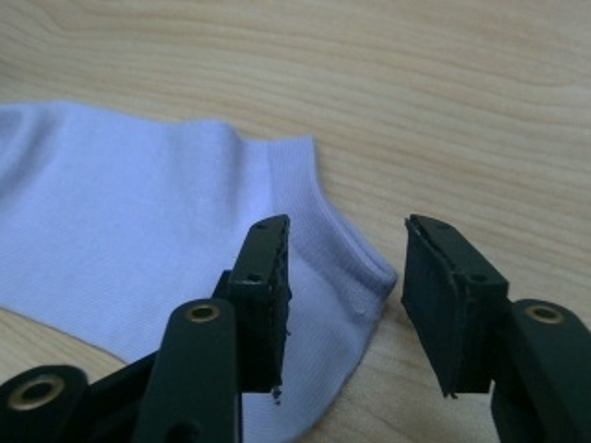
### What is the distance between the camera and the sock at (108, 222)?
It's 5.6in away.

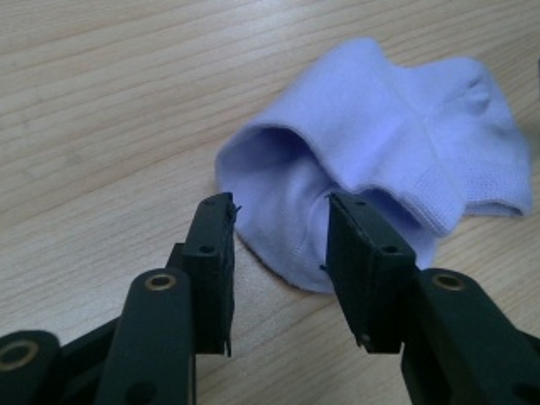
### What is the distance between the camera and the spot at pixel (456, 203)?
It's 4.7in away.

